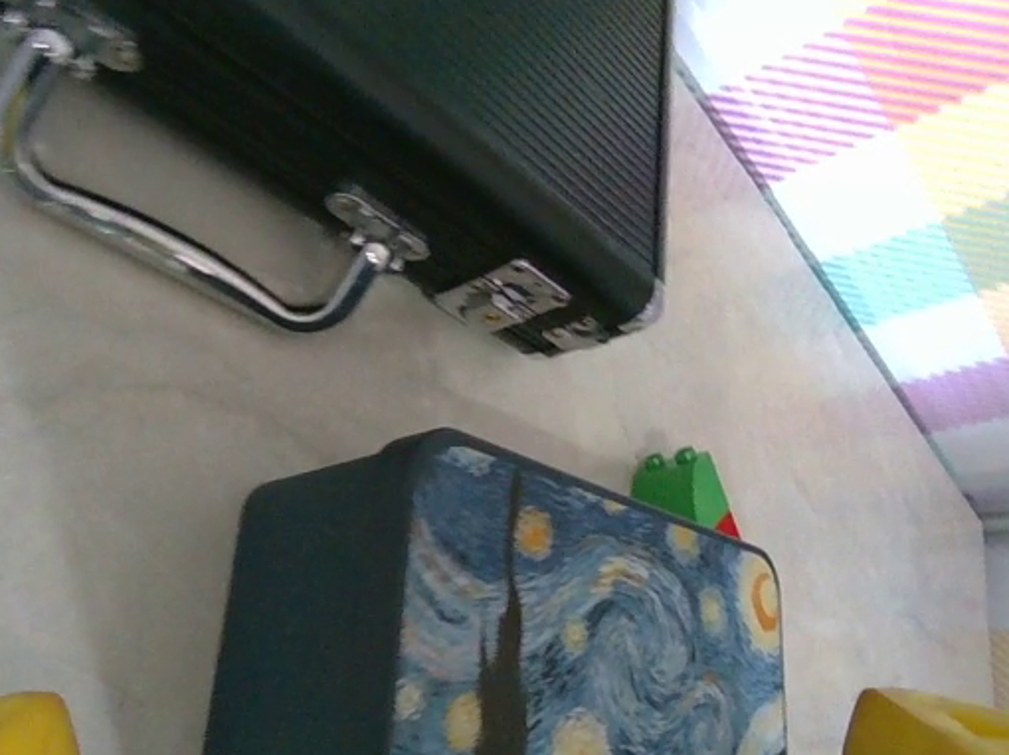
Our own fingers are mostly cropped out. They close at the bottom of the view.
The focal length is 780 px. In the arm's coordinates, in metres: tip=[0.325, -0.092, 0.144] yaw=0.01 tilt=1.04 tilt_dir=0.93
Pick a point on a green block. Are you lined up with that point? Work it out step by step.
Green block: pixel (681, 485)
Going straight down, the gripper lands at: (62, 715)
Gap right in the image ≈ 0.232 m
Gap up in the image ≈ 0.088 m
Image right, in the arm's axes = (cos(yaw), sin(yaw)) = (cos(0.01), sin(0.01)) = (1.000, 0.010)
Image up, in the arm's axes = (-sin(yaw), cos(yaw)) = (-0.010, 1.000)
Move = gap right × image right + gap up × image up = 0.232 × (1.000, 0.010) + 0.088 × (-0.010, 1.000) = (0.231, 0.090) m
Goal = tip + move = (0.325, -0.092) + (0.231, 0.090) = (0.556, -0.002) m
Distance to move = √(0.231² + 0.090²) = 0.248 m
Lined up (within 0.02 m)? 0.248 ≥ 0.02, so no
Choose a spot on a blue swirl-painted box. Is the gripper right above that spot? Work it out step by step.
Blue swirl-painted box: pixel (602, 698)
Going straight down, the gripper lands at: (62, 715)
Gap right in the image ≈ 0.099 m
Gap up in the image ≈ 0.002 m
Image right, in the arm's axes = (cos(yaw), sin(yaw)) = (cos(0.01), sin(0.01)) = (1.000, 0.010)
Image up, in the arm's axes = (-sin(yaw), cos(yaw)) = (-0.010, 1.000)
Move = gap right × image right + gap up × image up = 0.099 × (1.000, 0.010) + 0.002 × (-0.010, 1.000) = (0.099, 0.003) m
Goal = tip + move = (0.325, -0.092) + (0.099, 0.003) = (0.424, -0.089) m
Distance to move = √(0.099² + 0.003²) = 0.099 m
Lined up (within 0.02 m)? 0.099 ≥ 0.02, so no
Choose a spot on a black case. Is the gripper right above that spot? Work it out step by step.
Black case: pixel (424, 85)
Going straight down, the gripper lands at: (62, 715)
Gap right in the image ≈ 0.043 m
Gap up in the image ≈ 0.156 m
Image right, in the arm's axes = (cos(yaw), sin(yaw)) = (cos(0.01), sin(0.01)) = (1.000, 0.010)
Image up, in the arm's axes = (-sin(yaw), cos(yaw)) = (-0.010, 1.000)
Move = gap right × image right + gap up × image up = 0.043 × (1.000, 0.010) + 0.156 × (-0.010, 1.000) = (0.041, 0.156) m
Goal = tip + move = (0.325, -0.092) + (0.041, 0.156) = (0.366, 0.064) m
Distance to move = √(0.041² + 0.156²) = 0.161 m
Lined up (within 0.02 m)? 0.161 ≥ 0.02, so no
